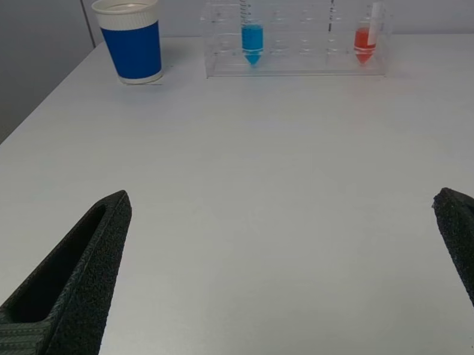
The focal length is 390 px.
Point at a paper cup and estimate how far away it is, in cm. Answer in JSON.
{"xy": [129, 21], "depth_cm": 44.8}
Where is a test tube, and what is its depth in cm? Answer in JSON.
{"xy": [365, 39], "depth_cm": 52.2}
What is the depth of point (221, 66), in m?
0.525
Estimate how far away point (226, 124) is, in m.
0.419
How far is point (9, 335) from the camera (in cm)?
7.0
